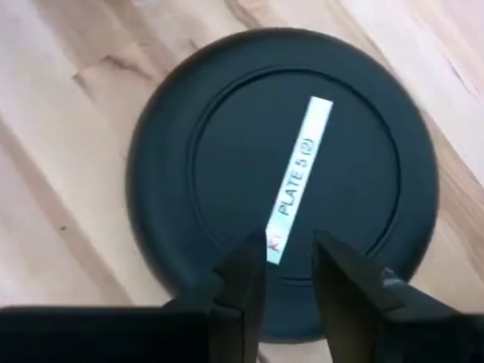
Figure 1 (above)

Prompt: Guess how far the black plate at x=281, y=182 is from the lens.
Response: 17.5 cm

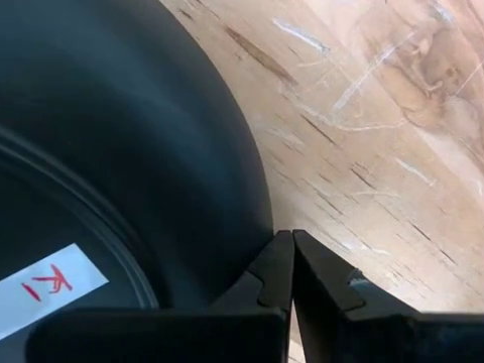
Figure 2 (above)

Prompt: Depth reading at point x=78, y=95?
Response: 9.9 cm

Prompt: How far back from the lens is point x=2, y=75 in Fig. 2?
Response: 9.5 cm

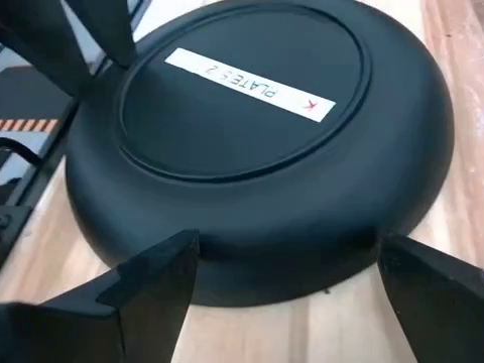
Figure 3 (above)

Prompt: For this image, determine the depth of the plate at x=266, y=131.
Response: 12.5 cm

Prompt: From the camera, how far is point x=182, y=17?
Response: 19.2 cm

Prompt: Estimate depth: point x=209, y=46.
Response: 16.9 cm

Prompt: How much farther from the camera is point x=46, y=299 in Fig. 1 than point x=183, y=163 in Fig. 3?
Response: 5.8 cm

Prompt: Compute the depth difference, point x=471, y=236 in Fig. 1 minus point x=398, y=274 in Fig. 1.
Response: 3.7 cm

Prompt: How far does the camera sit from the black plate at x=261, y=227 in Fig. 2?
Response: 11.0 cm

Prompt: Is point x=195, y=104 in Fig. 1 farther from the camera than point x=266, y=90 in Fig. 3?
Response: Yes

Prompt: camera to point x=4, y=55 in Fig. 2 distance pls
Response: 9.3 cm

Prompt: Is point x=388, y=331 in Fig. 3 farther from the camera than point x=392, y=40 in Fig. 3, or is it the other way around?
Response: Point x=392, y=40 in Fig. 3

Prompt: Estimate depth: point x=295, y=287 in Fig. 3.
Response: 11.1 cm

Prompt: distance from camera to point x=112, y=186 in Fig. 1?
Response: 19.5 cm

